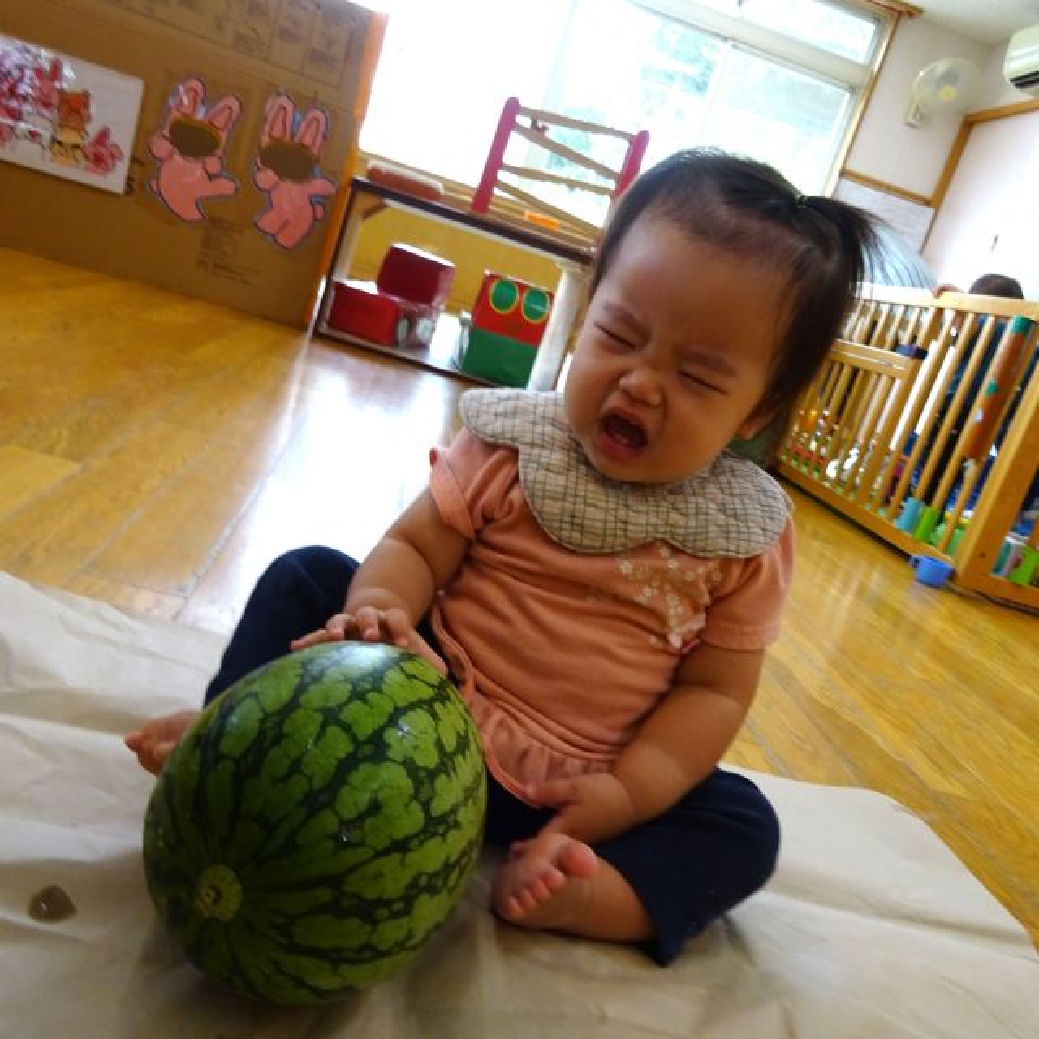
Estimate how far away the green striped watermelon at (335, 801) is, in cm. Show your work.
Opposite edges: (319, 644), (317, 1002)
True span ≈ 19.1 cm
Span in the image = √((319 - 317)² + (1002 - 644)²) = 358 px
Focal length ≈ 1000 px
Depth = focal length · true span / span in the image = 1000 · 19.1 / 358 = 53.4 cm
